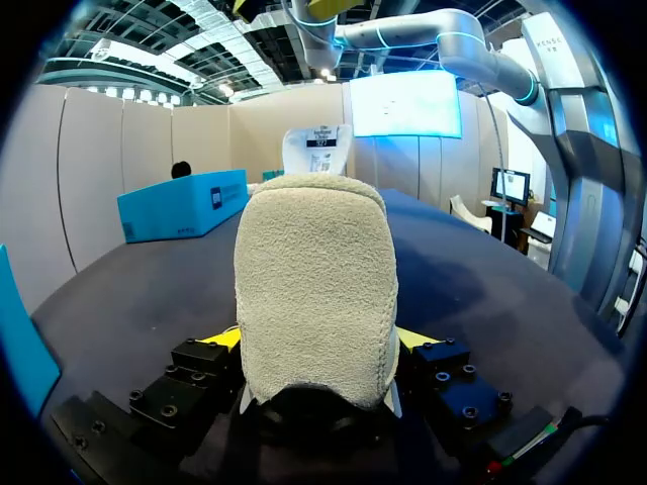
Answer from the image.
Query: In terms of distance to the camera, which is greater: the point at x=340, y=334 or the point at x=267, y=112?
Result: point at x=267, y=112
Query: What is the direct line distance between the point at x=368, y=83 and the point at x=441, y=318? I need it in meters. Leave out the unit.
Result: 2.19
Query: How far does the camera sit from the point at x=368, y=83? I need it in meters. Leave out the unit.
Result: 1.57
Query: Say whether the point at x=289, y=244 is located less than 0.026 m from the camera that shot this. Yes or no?
Result: no
Query: What's the distance to the point at x=349, y=100 from the camera position? I need it in meters. Leave out the unit.
Result: 1.94
